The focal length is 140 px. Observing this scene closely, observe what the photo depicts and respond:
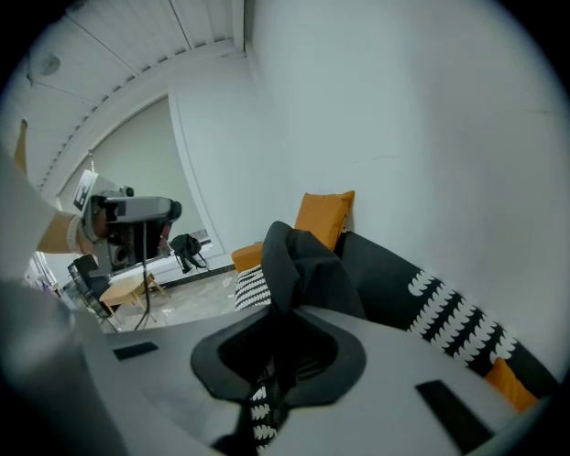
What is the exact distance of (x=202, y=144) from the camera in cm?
119.1

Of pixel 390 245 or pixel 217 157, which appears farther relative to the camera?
pixel 217 157

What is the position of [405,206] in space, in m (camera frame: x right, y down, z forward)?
(0.326, -0.060, 0.303)

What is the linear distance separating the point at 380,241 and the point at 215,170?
151.3cm

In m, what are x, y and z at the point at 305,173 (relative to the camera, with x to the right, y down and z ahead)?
(0.139, -0.370, 0.895)

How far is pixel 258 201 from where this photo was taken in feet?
4.82

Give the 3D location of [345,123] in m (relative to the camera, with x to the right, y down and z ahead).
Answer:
(0.215, -0.380, 0.407)

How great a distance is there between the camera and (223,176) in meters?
1.33

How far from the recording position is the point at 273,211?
1530 mm

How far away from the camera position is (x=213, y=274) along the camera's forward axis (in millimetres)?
1631

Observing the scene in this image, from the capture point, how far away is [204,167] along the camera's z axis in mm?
1268

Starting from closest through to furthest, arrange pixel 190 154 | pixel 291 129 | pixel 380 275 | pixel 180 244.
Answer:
pixel 380 275
pixel 291 129
pixel 190 154
pixel 180 244

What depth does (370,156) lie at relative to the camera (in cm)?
36.6

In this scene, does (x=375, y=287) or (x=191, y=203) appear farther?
(x=191, y=203)

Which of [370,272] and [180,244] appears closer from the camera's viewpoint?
[370,272]

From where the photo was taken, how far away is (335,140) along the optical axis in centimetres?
49.5

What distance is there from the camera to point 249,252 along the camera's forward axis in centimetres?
92.2

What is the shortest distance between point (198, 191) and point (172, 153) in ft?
2.00

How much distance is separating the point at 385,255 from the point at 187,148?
182.9 centimetres

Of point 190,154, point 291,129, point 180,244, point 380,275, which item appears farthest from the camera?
point 180,244

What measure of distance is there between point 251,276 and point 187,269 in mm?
1196

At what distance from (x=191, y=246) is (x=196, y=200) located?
0.54 metres

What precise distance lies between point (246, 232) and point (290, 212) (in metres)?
0.55
